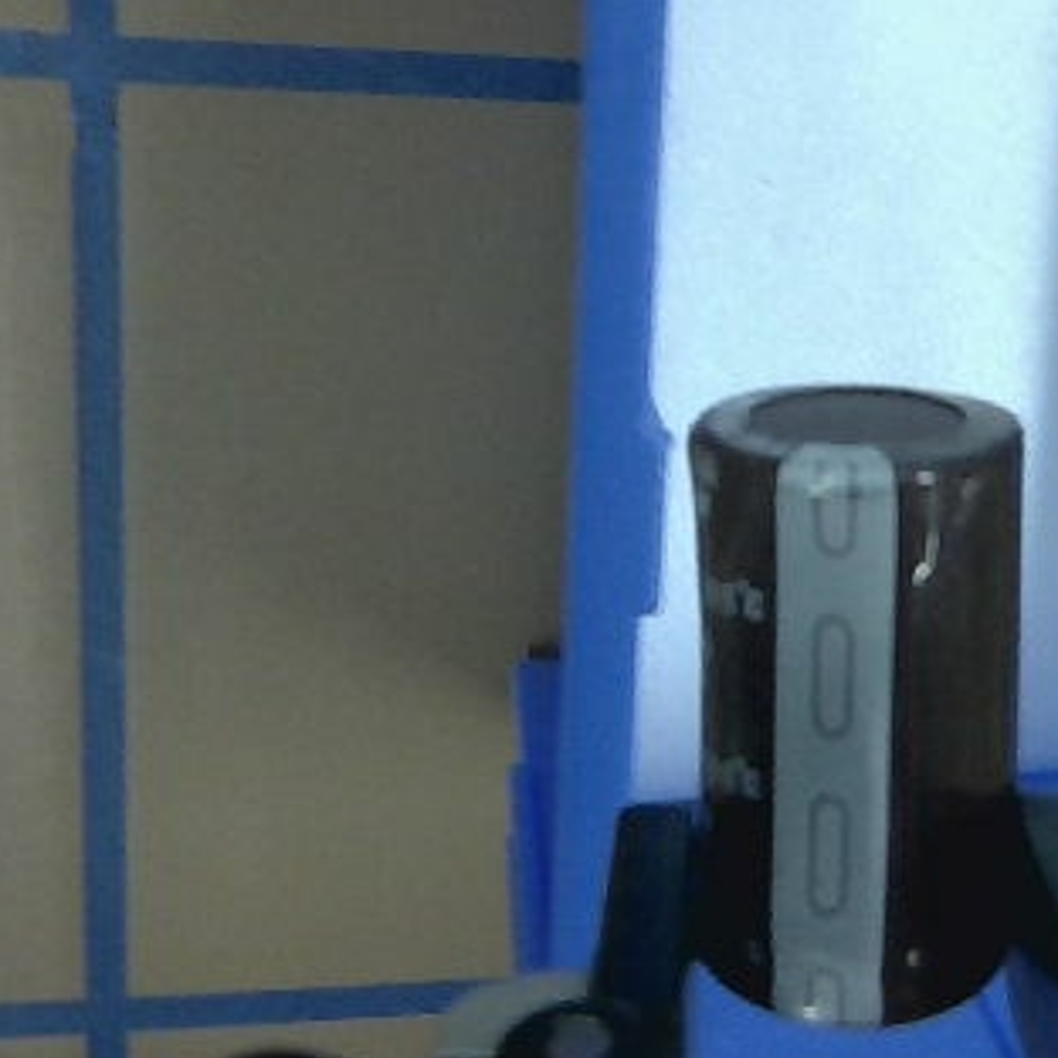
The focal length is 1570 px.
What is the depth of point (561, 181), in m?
0.36
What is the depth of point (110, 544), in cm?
35.8
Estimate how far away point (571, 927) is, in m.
0.28
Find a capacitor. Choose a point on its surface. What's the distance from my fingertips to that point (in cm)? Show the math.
Where the fingertips would meet: at (848, 894), depth ~ 16.0 cm
Capacitor: at (863, 510), depth ~ 13.3 cm
Ahead = object depth - fingertip depth = 13.3 - 16.0 = -2.7 cm
Right of the fingertips ~ -0.1 cm
Down from the fingertips ~ -4.3 cm
Distance = sqrt(ahead**2 + right**2 + down**2) = sqrt((-2.7)**2 + (-0.1)**2 + (-4.3)**2) = 5.1 cm
